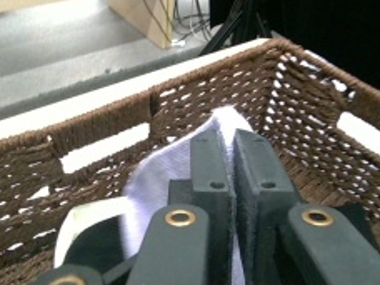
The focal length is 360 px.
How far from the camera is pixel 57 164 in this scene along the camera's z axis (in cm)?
26.3

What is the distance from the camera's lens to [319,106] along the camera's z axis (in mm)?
338

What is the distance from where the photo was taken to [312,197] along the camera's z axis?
0.35 m

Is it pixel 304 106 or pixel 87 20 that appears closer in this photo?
pixel 304 106

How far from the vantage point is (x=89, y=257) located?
0.877 feet

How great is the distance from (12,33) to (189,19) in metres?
0.90

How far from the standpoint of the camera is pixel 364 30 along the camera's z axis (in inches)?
51.57

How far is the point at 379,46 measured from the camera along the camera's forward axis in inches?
50.52

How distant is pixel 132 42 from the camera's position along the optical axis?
72.47 inches

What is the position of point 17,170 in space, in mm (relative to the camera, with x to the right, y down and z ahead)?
(-118, 19, 247)

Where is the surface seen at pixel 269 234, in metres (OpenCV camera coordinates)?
(0.018, 0.021, 0.081)

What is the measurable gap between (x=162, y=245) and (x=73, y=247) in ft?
0.77

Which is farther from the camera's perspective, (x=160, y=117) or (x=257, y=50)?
(x=257, y=50)

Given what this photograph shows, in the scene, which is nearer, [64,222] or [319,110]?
[64,222]

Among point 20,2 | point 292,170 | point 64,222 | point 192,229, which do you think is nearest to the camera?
point 192,229

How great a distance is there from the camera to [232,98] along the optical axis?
35.0cm

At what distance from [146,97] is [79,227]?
0.376ft

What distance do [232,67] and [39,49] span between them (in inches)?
64.59

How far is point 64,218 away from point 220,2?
4.844 ft

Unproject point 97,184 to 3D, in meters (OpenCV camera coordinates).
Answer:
(-0.075, 0.034, 0.294)

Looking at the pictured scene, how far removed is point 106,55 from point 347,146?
155.5 cm

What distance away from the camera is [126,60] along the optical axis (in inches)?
67.17

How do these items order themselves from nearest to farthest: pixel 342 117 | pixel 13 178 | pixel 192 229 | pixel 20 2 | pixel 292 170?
pixel 192 229
pixel 13 178
pixel 342 117
pixel 292 170
pixel 20 2
